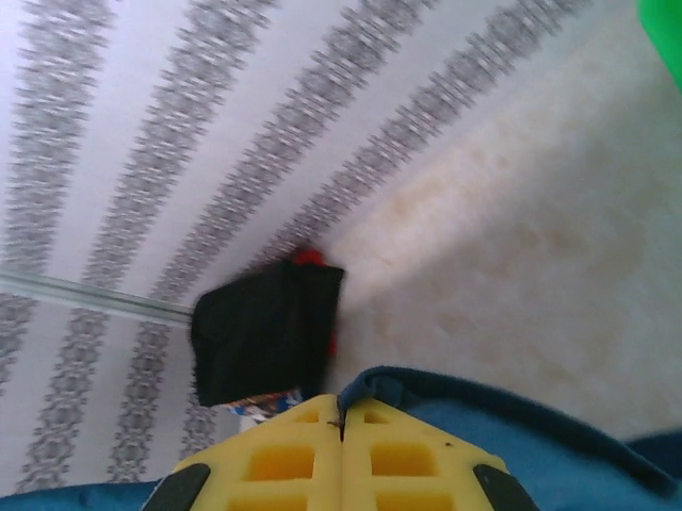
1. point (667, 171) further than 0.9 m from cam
no
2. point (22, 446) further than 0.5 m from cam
yes
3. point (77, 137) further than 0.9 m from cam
no
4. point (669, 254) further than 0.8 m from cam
no
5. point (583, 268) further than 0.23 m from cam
yes
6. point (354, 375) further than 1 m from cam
no
